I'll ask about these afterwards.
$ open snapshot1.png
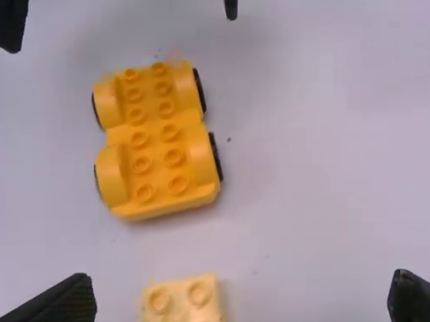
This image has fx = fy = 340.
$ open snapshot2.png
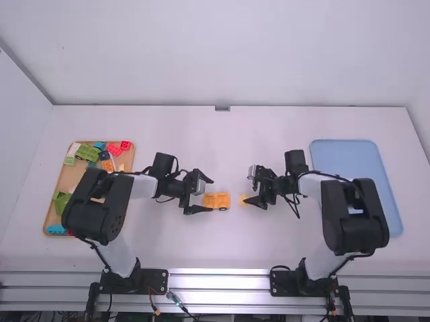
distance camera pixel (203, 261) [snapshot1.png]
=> Approximately 16.4 centimetres.
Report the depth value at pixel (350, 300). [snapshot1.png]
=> 14.7 centimetres.
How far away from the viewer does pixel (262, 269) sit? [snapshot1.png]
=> Roughly 15.9 centimetres.
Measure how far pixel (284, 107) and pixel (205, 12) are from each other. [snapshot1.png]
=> Somewhere around 11.1 centimetres.
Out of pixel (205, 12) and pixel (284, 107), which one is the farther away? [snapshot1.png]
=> Pixel (205, 12) lies farther out.
